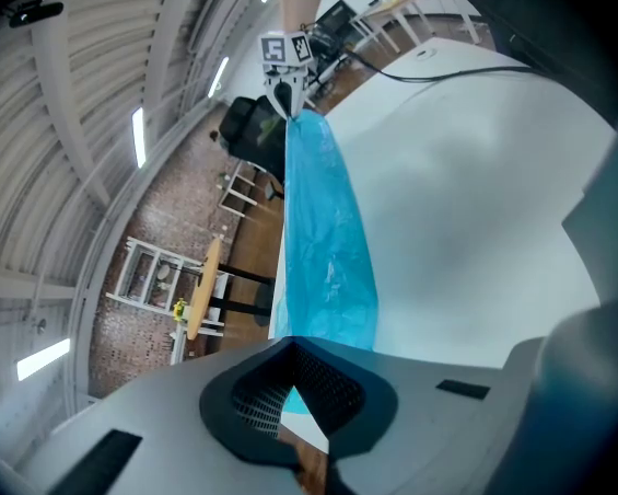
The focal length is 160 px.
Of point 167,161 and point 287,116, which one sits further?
point 167,161

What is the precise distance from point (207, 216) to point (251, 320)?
2.732 m

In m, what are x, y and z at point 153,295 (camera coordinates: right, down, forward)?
(-2.843, 0.881, 2.211)

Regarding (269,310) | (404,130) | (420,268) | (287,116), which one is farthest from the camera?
(269,310)

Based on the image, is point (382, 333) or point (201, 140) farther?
point (201, 140)

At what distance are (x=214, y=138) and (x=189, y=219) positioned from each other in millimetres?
2773

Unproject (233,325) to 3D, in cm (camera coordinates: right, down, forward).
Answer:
(-113.0, 119.9, 220.0)

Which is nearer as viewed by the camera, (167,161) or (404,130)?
(404,130)

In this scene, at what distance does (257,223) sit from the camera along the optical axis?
2924 mm

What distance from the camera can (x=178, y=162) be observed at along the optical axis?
10.078ft

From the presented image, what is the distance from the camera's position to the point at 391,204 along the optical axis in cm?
21.7

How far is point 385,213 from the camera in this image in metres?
0.219

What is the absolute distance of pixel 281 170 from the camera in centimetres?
121.9

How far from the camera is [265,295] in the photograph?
1.820 meters

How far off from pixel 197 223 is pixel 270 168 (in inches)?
115.03

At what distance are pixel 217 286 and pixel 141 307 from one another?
1457 millimetres

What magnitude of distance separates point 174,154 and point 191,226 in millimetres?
2015

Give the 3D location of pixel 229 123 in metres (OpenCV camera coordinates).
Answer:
(-0.540, -0.888, 0.925)

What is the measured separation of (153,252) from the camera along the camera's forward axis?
7.684 feet

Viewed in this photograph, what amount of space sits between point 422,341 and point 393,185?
0.200 m

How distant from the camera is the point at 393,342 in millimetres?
152

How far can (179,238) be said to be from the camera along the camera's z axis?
282.3cm

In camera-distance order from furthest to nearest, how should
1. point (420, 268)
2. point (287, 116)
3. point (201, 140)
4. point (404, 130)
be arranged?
point (201, 140) > point (287, 116) > point (404, 130) > point (420, 268)
